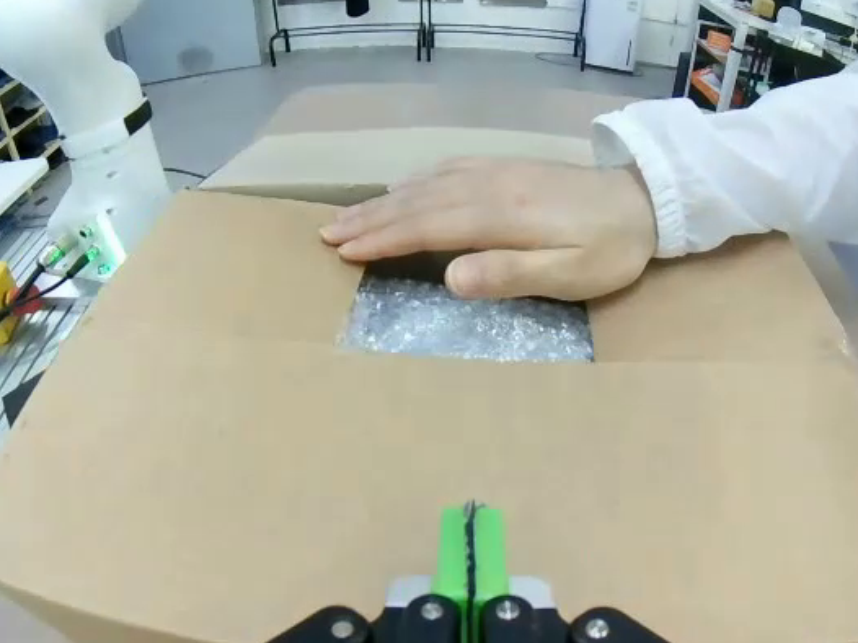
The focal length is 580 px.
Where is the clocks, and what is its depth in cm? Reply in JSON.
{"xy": [470, 320], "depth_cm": 25.1}
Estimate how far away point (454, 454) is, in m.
0.180
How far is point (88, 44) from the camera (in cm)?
44.1
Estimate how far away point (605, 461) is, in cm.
17.6
